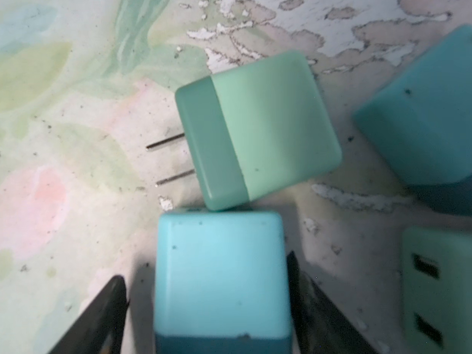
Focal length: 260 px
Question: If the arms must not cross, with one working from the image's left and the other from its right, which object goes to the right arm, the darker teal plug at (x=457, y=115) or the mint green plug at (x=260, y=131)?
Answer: The darker teal plug.

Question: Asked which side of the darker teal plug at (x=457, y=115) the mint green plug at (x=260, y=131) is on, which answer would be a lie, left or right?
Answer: Right.

